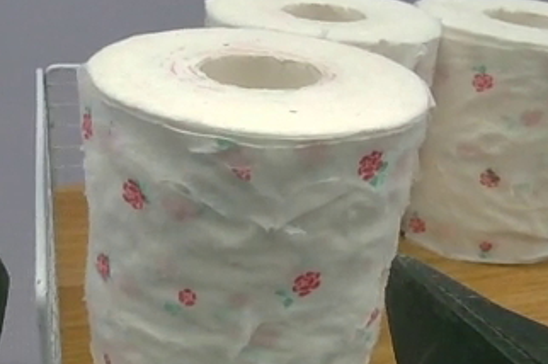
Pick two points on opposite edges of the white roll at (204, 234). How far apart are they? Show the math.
Physical span ≈ 9.8 cm
Edges: (91, 234), (397, 234)
Span in pixels = 397 - 91 = 306 px
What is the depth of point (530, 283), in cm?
32.5
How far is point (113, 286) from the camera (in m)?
0.21
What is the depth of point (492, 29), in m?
0.30
